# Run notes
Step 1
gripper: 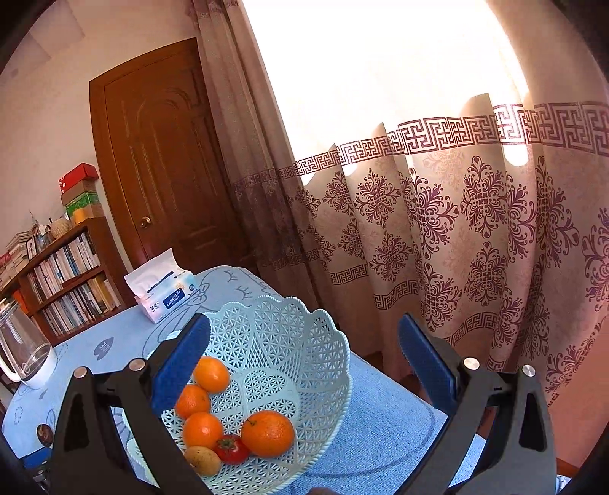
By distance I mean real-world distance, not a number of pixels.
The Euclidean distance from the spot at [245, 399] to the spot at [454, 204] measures 14.7 in.
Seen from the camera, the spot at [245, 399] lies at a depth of 7.3 in.
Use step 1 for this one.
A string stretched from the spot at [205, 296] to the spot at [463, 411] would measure 17.2 in.
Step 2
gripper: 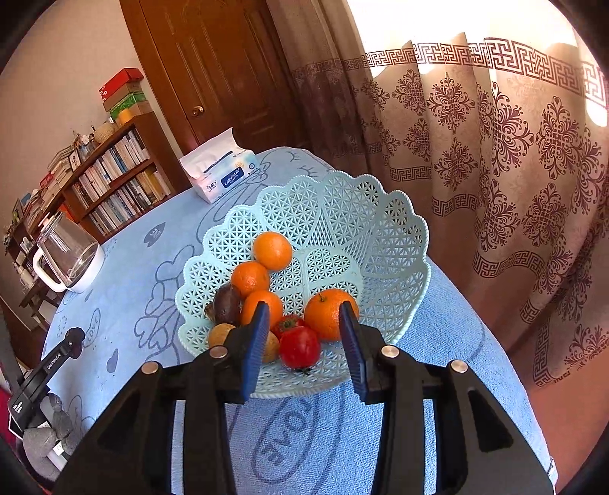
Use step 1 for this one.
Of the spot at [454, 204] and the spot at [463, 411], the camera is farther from the spot at [454, 204].
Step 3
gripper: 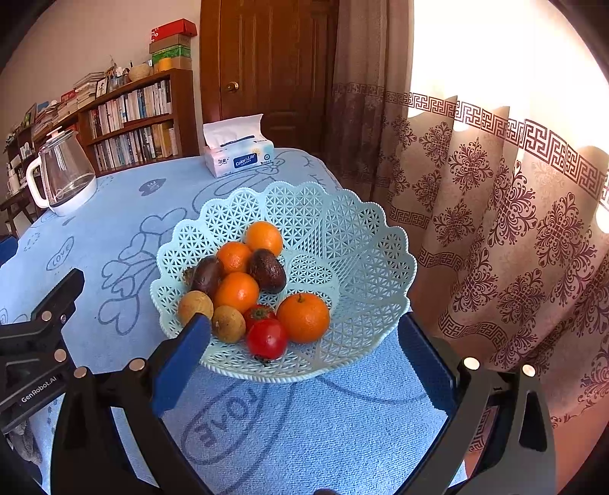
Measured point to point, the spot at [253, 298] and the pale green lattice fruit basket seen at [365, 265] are 4.2 in apart.
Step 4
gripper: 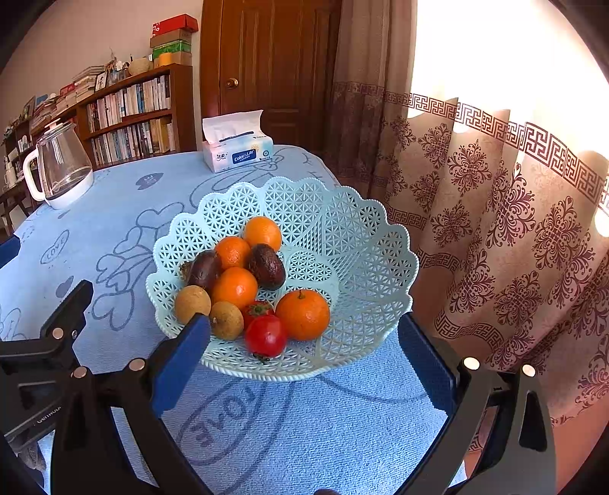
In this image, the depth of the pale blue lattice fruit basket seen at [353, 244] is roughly 9.1 in.
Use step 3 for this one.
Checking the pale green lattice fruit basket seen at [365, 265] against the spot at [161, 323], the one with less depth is the spot at [161, 323].
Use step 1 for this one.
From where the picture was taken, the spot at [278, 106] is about 26.0 in away.
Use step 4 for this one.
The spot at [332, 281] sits 8.6 in from the camera.
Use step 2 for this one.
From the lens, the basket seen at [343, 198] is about 9.3 in away.
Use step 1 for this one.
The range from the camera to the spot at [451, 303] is 13.9 in.
